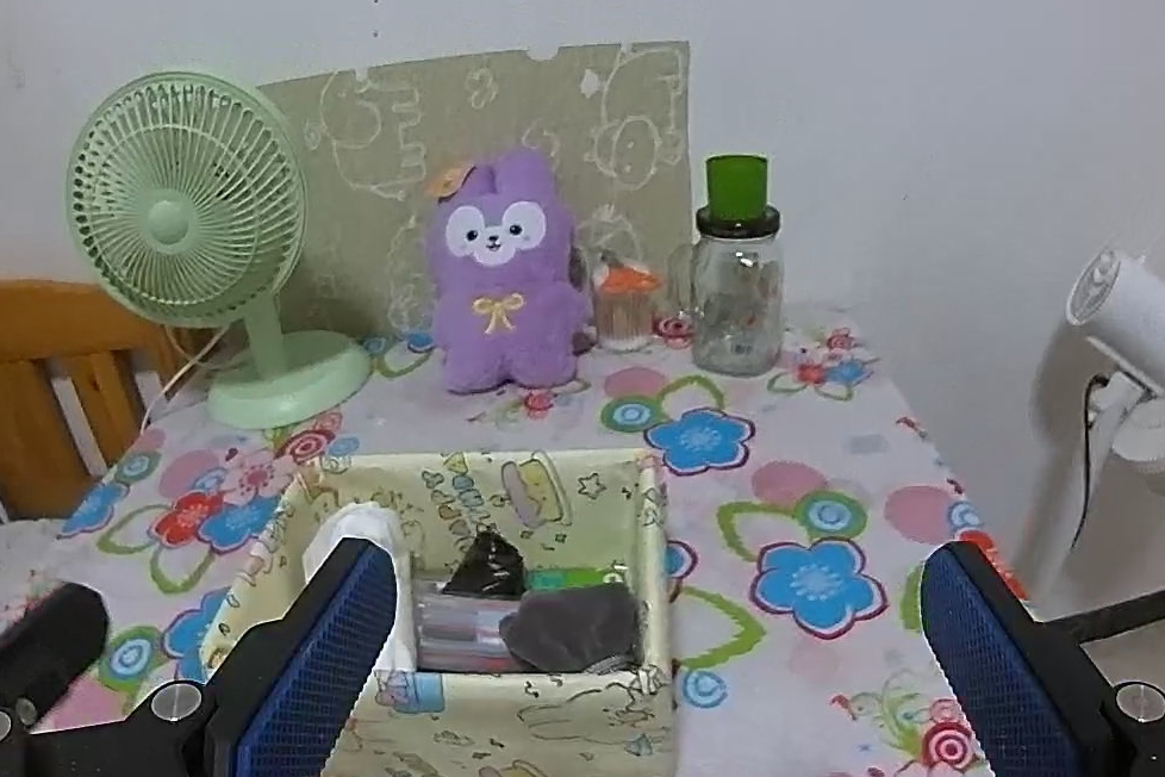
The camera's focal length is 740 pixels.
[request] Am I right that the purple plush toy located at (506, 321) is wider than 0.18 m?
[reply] nope
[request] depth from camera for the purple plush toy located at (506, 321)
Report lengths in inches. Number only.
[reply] 24.0
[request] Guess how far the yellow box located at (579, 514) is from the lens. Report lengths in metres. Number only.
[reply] 0.380
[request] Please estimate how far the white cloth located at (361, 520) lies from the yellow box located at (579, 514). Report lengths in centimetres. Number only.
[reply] 12.6
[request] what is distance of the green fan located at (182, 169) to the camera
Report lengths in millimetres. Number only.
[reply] 445
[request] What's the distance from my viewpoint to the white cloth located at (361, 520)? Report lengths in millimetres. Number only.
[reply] 287
